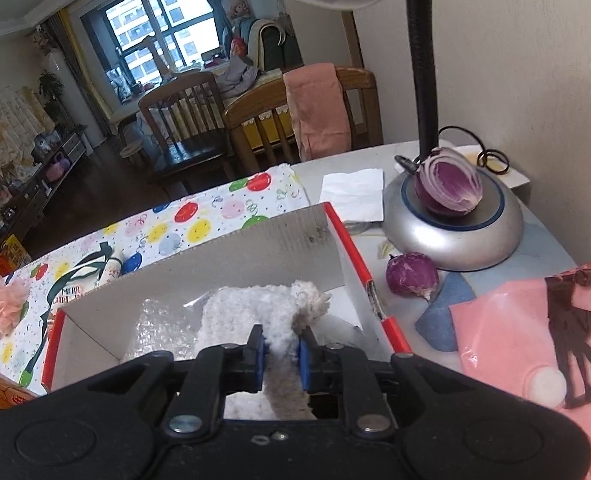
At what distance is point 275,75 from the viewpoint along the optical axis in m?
1.623

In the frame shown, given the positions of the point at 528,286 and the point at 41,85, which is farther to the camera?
the point at 41,85

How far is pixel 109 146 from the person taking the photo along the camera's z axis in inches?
148.55

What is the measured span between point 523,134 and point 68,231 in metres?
3.062

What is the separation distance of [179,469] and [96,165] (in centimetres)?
429.3

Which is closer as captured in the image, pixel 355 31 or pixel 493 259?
pixel 493 259

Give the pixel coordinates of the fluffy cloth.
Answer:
(262, 308)

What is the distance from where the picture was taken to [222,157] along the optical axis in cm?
139.9

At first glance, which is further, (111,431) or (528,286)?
(528,286)

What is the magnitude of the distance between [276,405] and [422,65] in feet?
1.063

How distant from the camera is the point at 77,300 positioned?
248 mm

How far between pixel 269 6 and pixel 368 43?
5.918 feet

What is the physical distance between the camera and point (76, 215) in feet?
8.170

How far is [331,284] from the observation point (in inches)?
12.34

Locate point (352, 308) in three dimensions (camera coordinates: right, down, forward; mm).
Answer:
(55, 65, 298)

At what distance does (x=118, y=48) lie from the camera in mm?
3586

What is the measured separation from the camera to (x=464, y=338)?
23.9 cm

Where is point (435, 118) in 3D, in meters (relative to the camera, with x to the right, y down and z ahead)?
(0.158, -0.139, 0.318)
